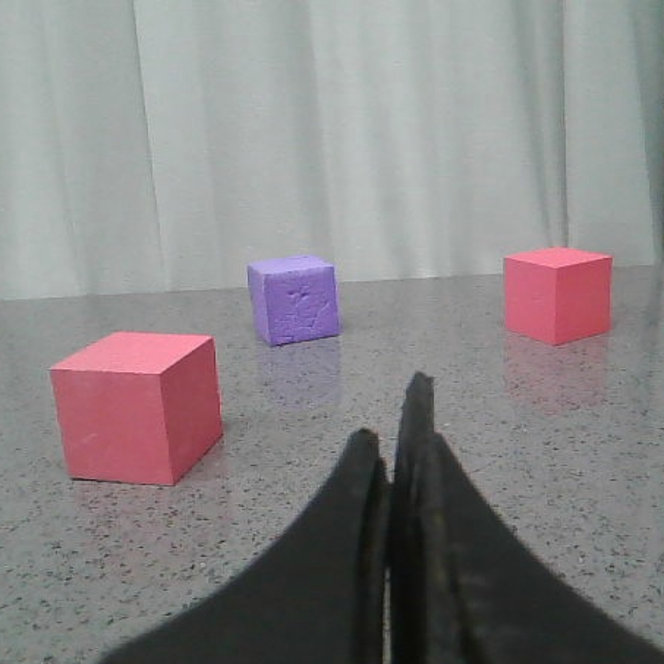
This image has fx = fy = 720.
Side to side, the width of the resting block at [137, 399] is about 3 inches.
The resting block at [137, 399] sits 14 inches from the camera.
